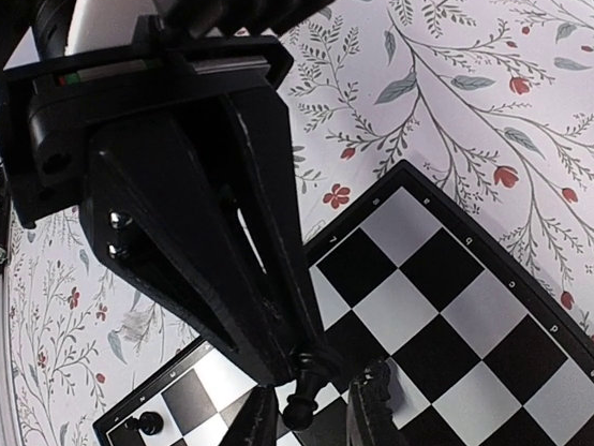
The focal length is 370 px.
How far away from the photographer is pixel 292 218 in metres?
0.100

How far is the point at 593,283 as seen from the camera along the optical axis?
0.494 feet

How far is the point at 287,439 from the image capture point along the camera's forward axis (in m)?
0.167

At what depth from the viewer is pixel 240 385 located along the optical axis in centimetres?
18.7

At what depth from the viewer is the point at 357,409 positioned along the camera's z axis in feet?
0.255

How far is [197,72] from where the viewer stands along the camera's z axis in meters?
0.098

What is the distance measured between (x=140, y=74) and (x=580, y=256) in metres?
0.217

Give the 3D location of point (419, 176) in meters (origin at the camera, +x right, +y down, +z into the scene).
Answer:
(0.068, -0.026, 0.194)

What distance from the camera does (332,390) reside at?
6.66 inches

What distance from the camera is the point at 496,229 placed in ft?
0.599

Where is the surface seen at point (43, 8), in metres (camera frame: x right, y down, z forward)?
(-0.100, -0.083, 0.102)

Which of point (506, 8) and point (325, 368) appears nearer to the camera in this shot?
point (325, 368)

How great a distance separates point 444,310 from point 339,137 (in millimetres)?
134

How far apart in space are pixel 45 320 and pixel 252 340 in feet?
1.039

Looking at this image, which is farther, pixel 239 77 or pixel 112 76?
pixel 239 77

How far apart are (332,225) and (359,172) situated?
0.045m

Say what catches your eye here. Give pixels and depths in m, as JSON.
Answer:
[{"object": "black pawn", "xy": [301, 399], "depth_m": 0.088}]

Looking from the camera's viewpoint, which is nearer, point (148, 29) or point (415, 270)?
point (148, 29)
